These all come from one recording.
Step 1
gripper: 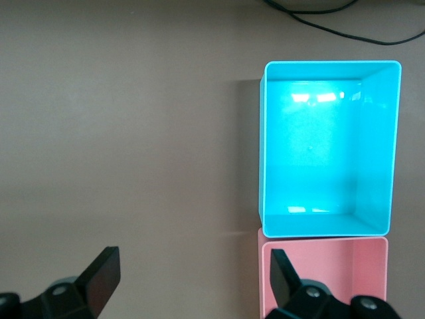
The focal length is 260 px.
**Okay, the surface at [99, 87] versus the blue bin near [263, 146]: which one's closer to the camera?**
blue bin near [263, 146]

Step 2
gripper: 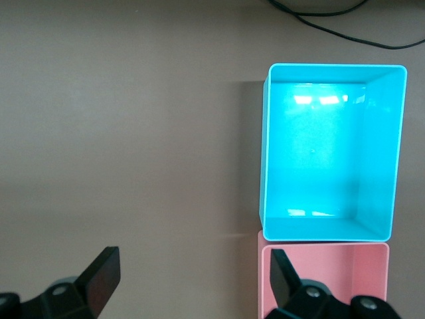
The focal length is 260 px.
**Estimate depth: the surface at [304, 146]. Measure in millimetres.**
558

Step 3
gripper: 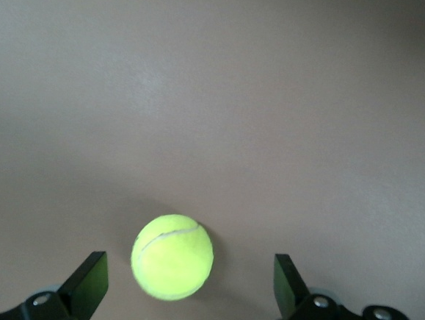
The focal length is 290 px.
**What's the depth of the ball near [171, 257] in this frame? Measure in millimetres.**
213

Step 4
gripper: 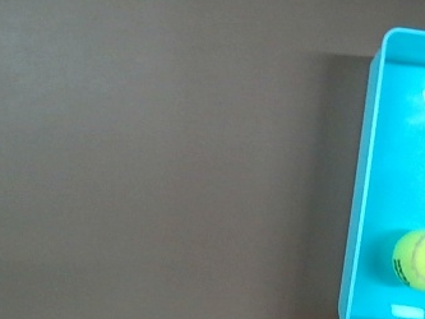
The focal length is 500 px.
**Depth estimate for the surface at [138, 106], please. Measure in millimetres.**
574

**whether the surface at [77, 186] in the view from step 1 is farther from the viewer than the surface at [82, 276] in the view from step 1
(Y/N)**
Y

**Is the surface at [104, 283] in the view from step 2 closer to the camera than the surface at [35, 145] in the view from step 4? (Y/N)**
Y

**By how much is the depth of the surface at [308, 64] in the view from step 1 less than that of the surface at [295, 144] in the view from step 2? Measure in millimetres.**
104

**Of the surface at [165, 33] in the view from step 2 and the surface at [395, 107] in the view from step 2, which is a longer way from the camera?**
surface at [165, 33] in the view from step 2

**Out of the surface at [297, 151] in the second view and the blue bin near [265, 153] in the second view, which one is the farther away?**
surface at [297, 151] in the second view

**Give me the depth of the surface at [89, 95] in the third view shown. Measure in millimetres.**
287

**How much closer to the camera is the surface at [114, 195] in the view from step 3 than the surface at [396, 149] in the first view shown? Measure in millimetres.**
284

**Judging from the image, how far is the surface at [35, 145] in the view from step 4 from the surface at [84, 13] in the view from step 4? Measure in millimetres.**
159

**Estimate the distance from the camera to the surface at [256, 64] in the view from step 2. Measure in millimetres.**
541

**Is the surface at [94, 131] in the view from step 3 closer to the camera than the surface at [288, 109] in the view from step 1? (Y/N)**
Y

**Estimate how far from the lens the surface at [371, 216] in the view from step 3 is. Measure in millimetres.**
266

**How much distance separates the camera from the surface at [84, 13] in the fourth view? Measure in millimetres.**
577

